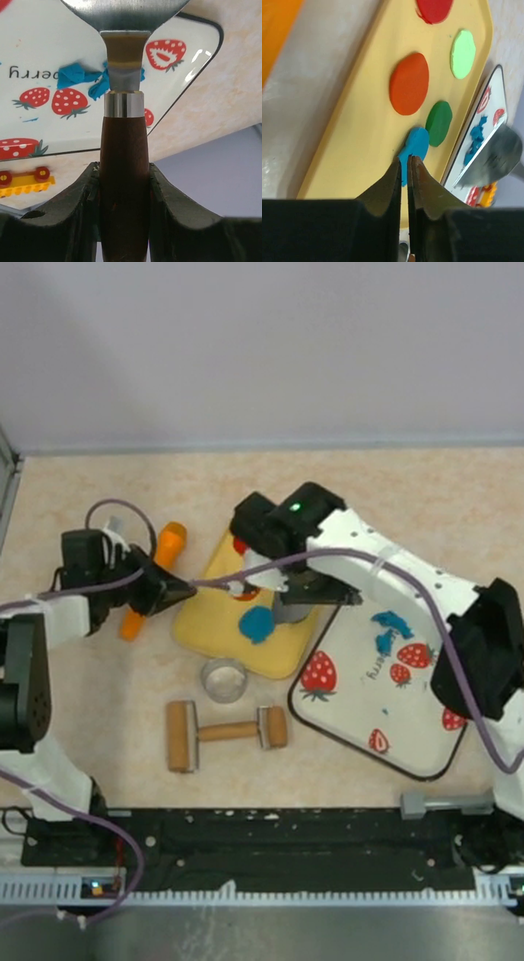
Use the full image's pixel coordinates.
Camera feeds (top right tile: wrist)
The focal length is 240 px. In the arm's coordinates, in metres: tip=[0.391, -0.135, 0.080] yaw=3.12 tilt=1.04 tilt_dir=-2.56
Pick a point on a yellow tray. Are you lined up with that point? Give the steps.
Yellow tray: at (358, 137)
Spot straight below the gripper: (345, 140)
Offset right in the image ≈ 0.013 m
Offset up in the image ≈ -0.002 m
Image right, in the arm's axes = (cos(yaw), sin(yaw)) = (cos(3.12), sin(3.12)) = (-1.000, 0.022)
Image up, in the arm's axes = (-sin(yaw), cos(yaw)) = (-0.022, -1.000)
Move = offset right × image right + offset up × image up = 0.013 × (-1.000, 0.022) + (-0.002) × (-0.022, -1.000) = (-0.013, 0.002) m
Target = tip + move = (0.391, -0.135) + (-0.013, 0.002) = (0.378, -0.133) m
Length of the move = √((-0.013)² + 0.002²) = 0.013 m
Lined up (within 0.02 m)? 0.013 < 0.02, so yes
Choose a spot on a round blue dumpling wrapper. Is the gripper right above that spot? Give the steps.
Round blue dumpling wrapper: at (417, 143)
Spot straight below the gripper: (345, 140)
Offset right in the image ≈ 0.098 m
Offset up in the image ≈ -0.035 m
Image right, in the arm's axes = (cos(yaw), sin(yaw)) = (cos(3.12), sin(3.12)) = (-1.000, 0.022)
Image up, in the arm's axes = (-sin(yaw), cos(yaw)) = (-0.022, -1.000)
Move = offset right × image right + offset up × image up = 0.098 × (-1.000, 0.022) + (-0.035) × (-0.022, -1.000) = (-0.097, 0.037) m
Target = tip + move = (0.391, -0.135) + (-0.097, 0.037) = (0.294, -0.098) m
Length of the move = √((-0.097)² + 0.037²) = 0.104 m
Lined up (within 0.02 m)? 0.104 ≥ 0.02, so no
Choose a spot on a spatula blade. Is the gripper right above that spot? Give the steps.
Spatula blade: at (493, 157)
Spot straight below the gripper: (345, 140)
Offset right in the image ≈ 0.146 m
Offset up in the image ≈ -0.052 m
Image right, in the arm's axes = (cos(yaw), sin(yaw)) = (cos(3.12), sin(3.12)) = (-1.000, 0.022)
Image up, in the arm's axes = (-sin(yaw), cos(yaw)) = (-0.022, -1.000)
Move = offset right × image right + offset up × image up = 0.146 × (-1.000, 0.022) + (-0.052) × (-0.022, -1.000) = (-0.145, 0.055) m
Target = tip + move = (0.391, -0.135) + (-0.145, 0.055) = (0.246, -0.080) m
Length of the move = √((-0.145)² + 0.055²) = 0.155 m
Lined up (within 0.02 m)? 0.155 ≥ 0.02, so no
